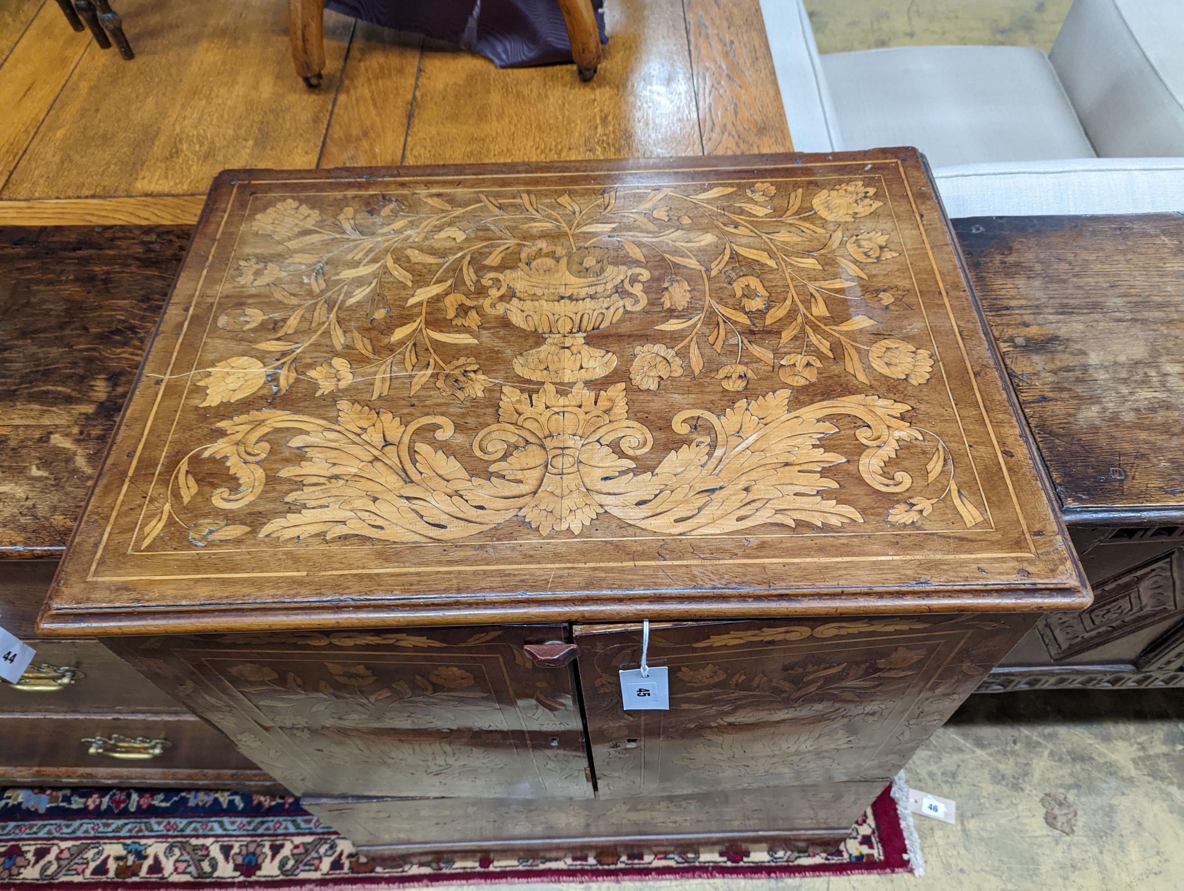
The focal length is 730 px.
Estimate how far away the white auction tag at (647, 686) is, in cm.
74.0
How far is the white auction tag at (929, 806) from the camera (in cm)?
126.7
